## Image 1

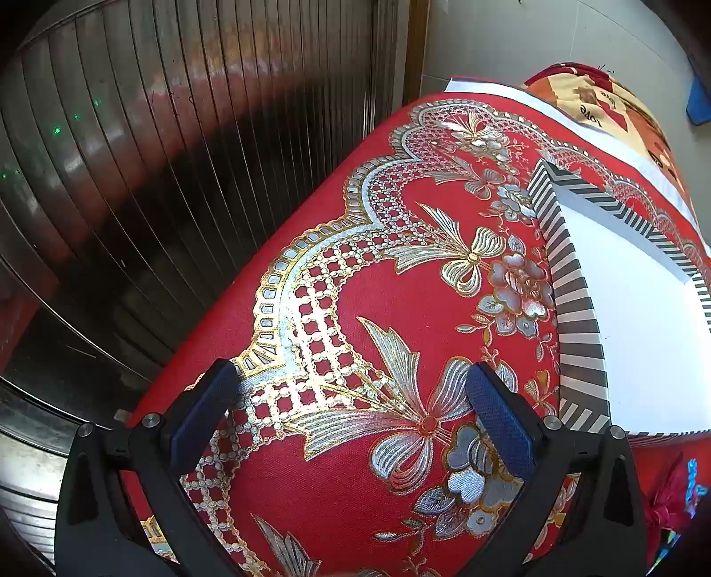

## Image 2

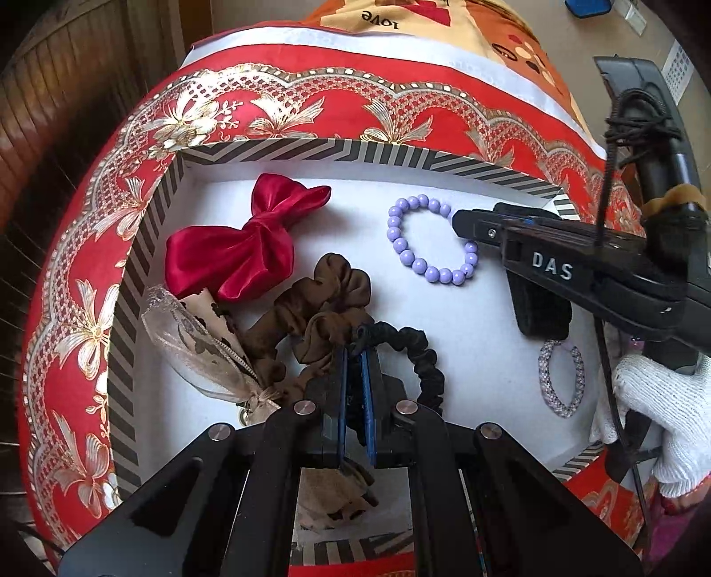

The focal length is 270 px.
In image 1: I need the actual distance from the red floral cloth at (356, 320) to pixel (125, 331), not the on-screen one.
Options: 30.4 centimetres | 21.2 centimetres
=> 21.2 centimetres
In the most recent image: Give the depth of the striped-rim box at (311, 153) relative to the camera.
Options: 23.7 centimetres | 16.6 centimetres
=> 16.6 centimetres
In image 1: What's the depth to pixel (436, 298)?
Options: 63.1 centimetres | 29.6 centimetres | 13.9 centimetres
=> 13.9 centimetres
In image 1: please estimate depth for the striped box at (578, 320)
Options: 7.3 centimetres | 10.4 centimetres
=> 10.4 centimetres
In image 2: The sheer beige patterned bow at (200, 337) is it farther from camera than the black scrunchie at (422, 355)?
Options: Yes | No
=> No
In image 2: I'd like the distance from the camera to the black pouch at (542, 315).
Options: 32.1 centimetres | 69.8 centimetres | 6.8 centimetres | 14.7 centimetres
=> 14.7 centimetres
